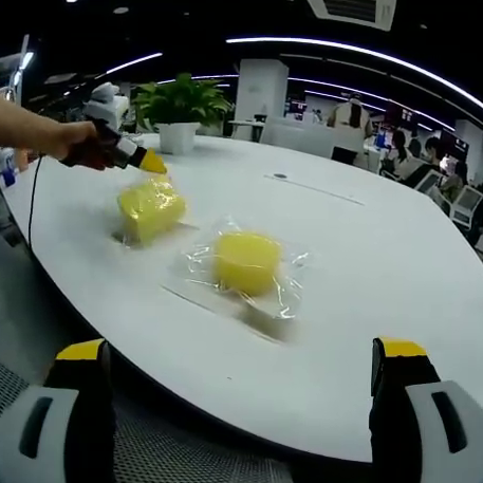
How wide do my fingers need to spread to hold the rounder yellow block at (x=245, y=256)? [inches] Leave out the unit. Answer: 2.6
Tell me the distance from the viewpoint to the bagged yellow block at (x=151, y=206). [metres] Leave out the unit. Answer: 0.308
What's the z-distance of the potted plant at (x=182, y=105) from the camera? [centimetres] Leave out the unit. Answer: 65.8
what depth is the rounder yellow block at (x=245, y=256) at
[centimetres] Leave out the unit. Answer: 23.5
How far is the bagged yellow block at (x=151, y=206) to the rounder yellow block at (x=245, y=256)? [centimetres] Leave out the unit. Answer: 17.0
